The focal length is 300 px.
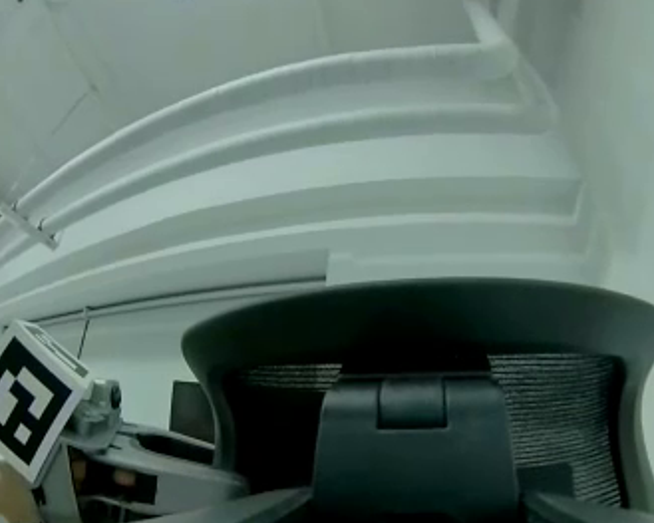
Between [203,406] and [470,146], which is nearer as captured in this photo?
[203,406]

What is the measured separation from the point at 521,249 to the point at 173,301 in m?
1.590

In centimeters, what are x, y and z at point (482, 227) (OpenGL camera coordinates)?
(56.4, 15.1, -104.9)

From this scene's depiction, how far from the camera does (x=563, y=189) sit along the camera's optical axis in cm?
95.4

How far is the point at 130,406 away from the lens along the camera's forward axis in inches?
51.73

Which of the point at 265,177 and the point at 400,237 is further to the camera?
the point at 265,177

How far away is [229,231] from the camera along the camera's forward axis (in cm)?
140.3

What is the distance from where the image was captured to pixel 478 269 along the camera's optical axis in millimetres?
965

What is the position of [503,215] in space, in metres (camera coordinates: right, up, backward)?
(0.658, 0.208, -1.050)

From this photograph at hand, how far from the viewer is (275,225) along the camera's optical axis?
1.339 metres

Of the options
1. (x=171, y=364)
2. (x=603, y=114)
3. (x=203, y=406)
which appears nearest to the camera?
(x=203, y=406)

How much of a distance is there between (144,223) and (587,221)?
189.6cm

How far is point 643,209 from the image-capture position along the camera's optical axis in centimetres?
62.9

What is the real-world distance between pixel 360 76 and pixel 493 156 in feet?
1.954

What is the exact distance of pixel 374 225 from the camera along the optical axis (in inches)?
46.50

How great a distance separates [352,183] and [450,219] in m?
0.387

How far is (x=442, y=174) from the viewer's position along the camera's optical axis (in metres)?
1.072
